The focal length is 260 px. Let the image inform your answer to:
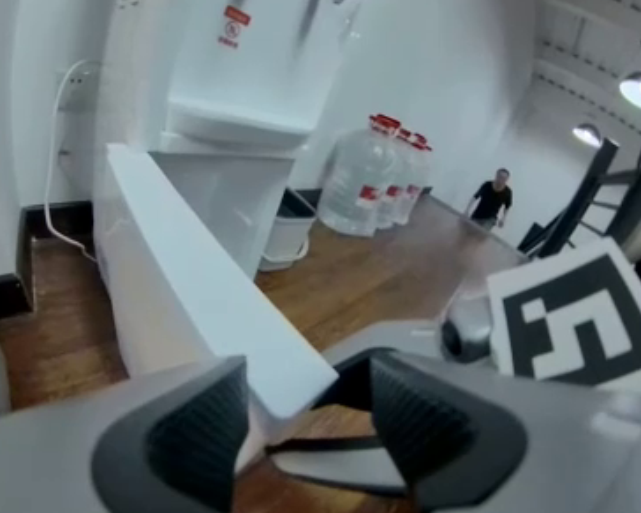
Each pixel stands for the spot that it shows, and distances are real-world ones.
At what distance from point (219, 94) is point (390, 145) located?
2.898 feet

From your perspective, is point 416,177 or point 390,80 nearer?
point 390,80

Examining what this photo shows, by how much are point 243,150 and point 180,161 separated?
0.09 metres

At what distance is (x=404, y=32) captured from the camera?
0.94 metres

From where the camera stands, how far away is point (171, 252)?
0.14 meters

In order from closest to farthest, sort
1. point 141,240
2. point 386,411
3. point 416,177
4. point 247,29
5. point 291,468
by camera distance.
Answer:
point 386,411, point 291,468, point 141,240, point 247,29, point 416,177

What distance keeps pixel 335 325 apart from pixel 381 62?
108.1 centimetres

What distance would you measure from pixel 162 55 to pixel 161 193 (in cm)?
13.0

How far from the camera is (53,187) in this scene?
0.42 metres

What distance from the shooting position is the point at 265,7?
0.23 metres

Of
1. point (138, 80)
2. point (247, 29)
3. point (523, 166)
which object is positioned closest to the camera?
point (138, 80)

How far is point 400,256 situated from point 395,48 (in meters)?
0.96

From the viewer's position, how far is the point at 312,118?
0.38m

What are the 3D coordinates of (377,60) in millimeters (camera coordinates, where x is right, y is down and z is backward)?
(265, -824, -950)

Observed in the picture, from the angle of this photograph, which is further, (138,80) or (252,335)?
(138,80)

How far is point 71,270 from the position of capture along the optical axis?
44.6cm

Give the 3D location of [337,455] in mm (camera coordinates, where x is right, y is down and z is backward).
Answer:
(10, 100, -120)

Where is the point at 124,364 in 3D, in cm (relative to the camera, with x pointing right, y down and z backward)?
(-34.0, 20.2, -38.5)

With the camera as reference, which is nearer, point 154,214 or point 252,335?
point 252,335

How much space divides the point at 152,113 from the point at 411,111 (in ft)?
5.07

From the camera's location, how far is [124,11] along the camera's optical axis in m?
0.20

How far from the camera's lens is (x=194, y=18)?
0.18 m

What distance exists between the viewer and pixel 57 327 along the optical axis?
355mm
